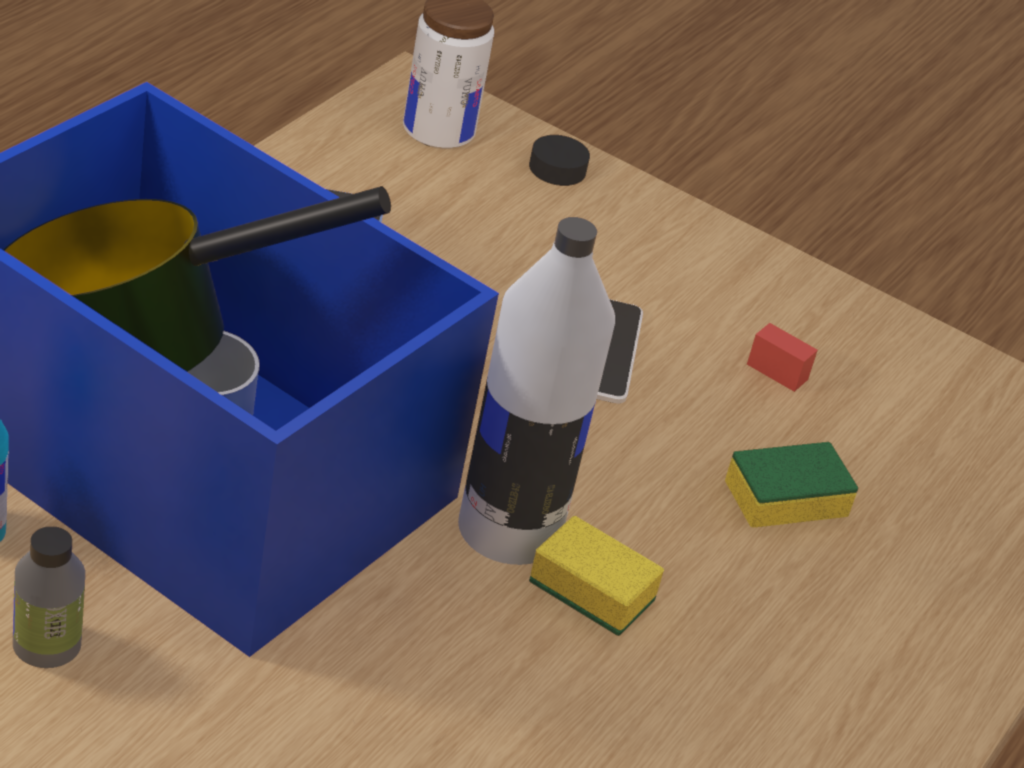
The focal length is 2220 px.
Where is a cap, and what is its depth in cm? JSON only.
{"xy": [559, 160], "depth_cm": 225.1}
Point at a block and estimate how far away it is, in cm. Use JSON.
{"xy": [782, 357], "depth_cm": 205.1}
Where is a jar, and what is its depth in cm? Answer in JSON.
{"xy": [448, 72], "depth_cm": 220.7}
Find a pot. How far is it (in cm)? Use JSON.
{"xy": [179, 284], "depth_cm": 174.1}
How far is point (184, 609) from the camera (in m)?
1.726
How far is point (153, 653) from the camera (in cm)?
168.8
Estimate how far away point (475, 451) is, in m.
1.791
